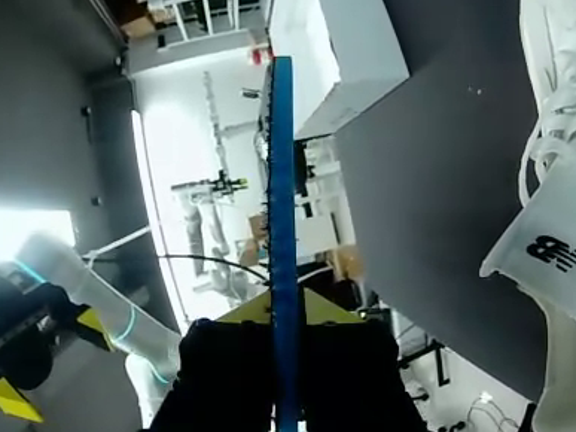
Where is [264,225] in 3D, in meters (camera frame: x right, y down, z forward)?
(-0.339, 0.138, 4.484)

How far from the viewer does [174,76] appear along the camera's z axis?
431.3 centimetres

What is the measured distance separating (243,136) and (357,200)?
3747 mm

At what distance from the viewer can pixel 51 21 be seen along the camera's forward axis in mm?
2414

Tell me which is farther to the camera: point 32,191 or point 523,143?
point 32,191

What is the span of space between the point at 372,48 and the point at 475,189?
21.6 cm

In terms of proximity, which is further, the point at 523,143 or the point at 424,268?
the point at 424,268

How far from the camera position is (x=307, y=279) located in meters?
4.38

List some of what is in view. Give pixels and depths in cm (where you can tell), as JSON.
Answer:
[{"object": "insole", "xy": [282, 170]}, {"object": "white box", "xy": [326, 29], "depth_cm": 34.1}, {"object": "black mat", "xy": [453, 6], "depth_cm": 23.5}]

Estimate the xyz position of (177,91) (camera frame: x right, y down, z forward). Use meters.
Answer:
(-1.698, -1.861, 4.334)

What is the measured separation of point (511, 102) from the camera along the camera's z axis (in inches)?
8.45

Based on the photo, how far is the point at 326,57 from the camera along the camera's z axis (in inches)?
24.50

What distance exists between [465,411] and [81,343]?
3.41 meters

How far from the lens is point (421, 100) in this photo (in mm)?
355

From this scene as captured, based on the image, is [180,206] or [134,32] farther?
[134,32]

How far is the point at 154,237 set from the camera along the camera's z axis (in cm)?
444.2

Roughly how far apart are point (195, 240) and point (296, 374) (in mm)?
1596

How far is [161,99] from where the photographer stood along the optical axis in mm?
4324
